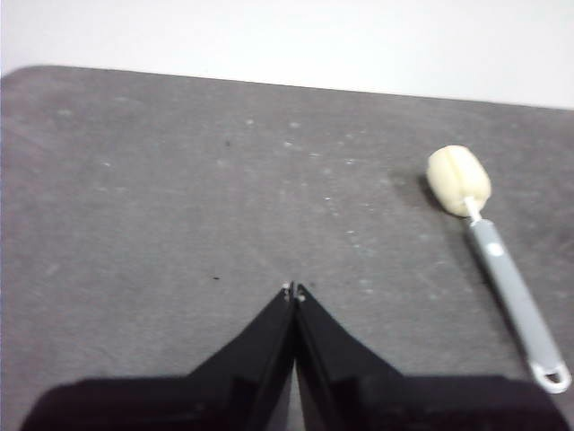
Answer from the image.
Give me the in-plane correction for aiming the gripper at the handle near (551,373).
16.5 centimetres right; 11.5 centimetres down

Looking at this photo, what's the depth of the handle near (551,373)?
26.2 centimetres

